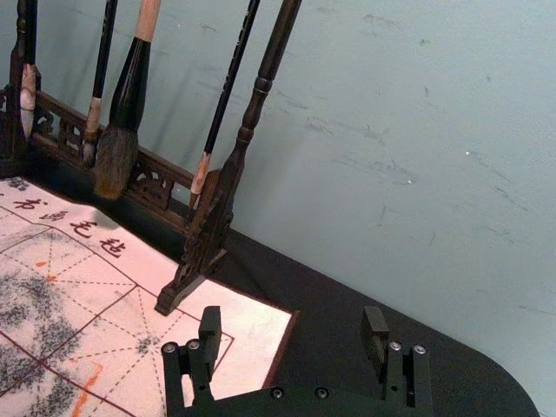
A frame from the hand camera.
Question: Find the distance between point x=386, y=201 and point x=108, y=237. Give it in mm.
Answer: Close to 297 mm.

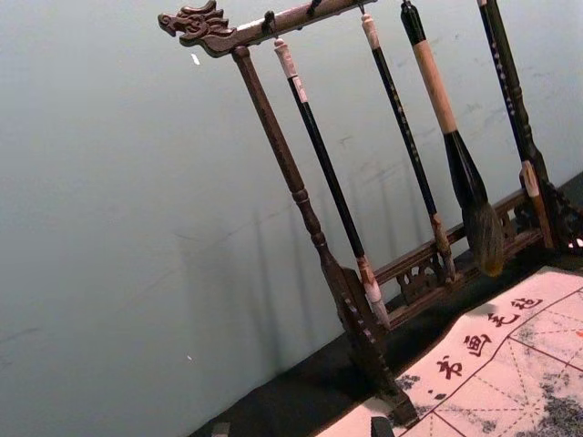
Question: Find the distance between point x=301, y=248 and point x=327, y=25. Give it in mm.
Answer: Close to 240 mm.

